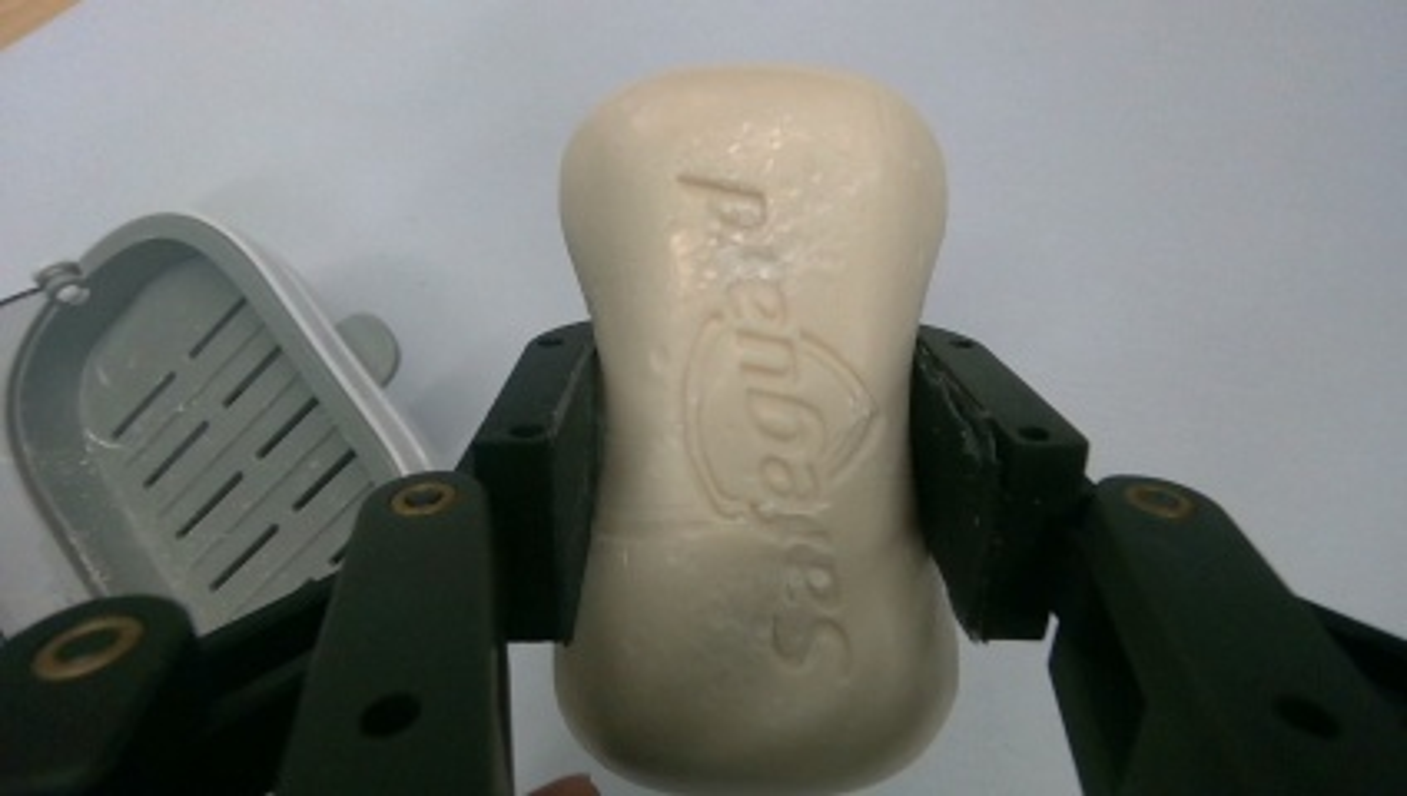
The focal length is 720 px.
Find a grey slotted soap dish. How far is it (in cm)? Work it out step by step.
Location: (207, 432)
Opposite edges: (36, 494), (377, 323)
Size in the image = sqrt((377 - 36)**2 + (494 - 323)**2) = 381 px
True size ~ 9.4 cm
Depth = focal length * true size / size in the image = 720 * 9.4 / 381 = 17.8 cm
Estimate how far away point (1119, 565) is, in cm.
6.6
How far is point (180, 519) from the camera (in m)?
0.180
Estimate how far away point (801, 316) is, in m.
0.091
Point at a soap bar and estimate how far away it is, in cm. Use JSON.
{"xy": [758, 658], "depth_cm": 8.8}
